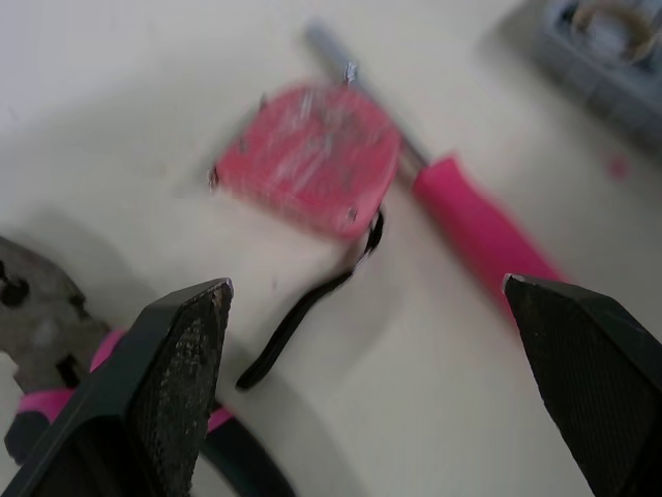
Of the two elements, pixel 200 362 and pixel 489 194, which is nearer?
pixel 200 362

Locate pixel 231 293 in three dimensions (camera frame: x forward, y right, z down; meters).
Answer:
(0.111, -0.028, 0.012)

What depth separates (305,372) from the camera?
0.435 feet

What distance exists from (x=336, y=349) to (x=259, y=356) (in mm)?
26

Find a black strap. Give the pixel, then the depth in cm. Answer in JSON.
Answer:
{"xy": [295, 315], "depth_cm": 13.7}

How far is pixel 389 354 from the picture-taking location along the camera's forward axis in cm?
13.6

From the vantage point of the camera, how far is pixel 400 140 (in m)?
0.167

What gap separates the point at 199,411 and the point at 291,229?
0.081 meters

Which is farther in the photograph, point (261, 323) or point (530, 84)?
point (530, 84)

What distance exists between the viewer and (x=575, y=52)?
0.177 meters

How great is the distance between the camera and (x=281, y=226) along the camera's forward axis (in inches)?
5.89

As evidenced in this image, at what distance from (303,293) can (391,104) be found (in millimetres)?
91

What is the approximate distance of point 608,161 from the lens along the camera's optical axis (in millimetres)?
170

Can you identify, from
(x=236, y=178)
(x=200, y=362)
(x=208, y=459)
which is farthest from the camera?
(x=236, y=178)

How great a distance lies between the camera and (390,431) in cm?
12.8

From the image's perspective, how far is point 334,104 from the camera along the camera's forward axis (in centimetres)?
15.9

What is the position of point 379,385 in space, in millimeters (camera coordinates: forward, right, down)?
(133, 14, 44)
